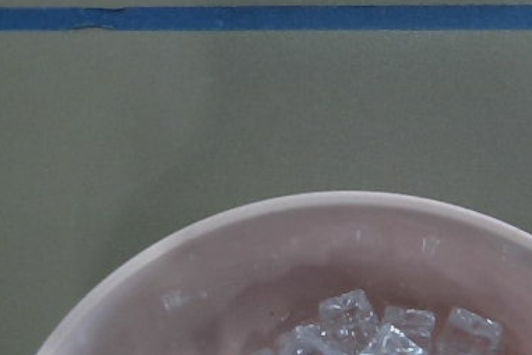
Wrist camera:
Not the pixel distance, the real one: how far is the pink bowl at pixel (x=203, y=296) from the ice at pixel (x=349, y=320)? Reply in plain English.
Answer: ~0.055 m
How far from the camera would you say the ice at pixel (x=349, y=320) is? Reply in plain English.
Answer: I'd estimate 0.236 m.
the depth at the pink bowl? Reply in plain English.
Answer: Looks like 0.216 m.
